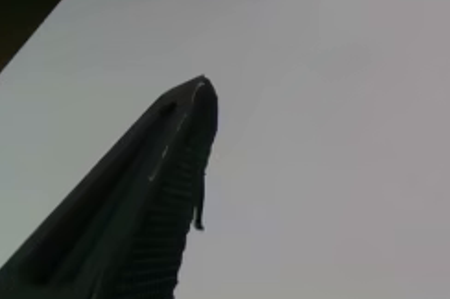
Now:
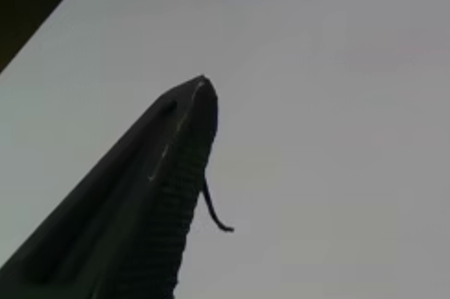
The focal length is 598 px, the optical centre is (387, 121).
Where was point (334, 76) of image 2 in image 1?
[331, 78]
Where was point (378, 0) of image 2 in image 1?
[375, 2]
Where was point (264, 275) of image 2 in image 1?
[262, 277]
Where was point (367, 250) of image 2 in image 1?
[364, 251]
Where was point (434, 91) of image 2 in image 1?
[430, 92]
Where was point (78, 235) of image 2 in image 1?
on the gripper
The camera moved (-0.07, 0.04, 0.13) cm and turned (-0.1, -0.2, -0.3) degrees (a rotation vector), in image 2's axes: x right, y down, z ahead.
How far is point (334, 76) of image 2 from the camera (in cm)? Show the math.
Same point in image 1: (331, 78)
Lens distortion: small
Without the rotation = (331, 78) rotated by (0.1, 0.2, 0.3) degrees = (333, 77)
Shift in x = 333 − 334 = -1 px, too small to triangulate
Depth by eye ≈ 38.3 cm
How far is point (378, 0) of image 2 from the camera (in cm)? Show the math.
Same point in image 1: (375, 2)
Lens distortion: small
Without the rotation = (375, 2) rotated by (0.1, 0.2, 0.3) degrees = (378, 1)
Shift in y = 1 − 0 = 1 px, too small to triangulate
Depth by eye ≈ 45.4 cm
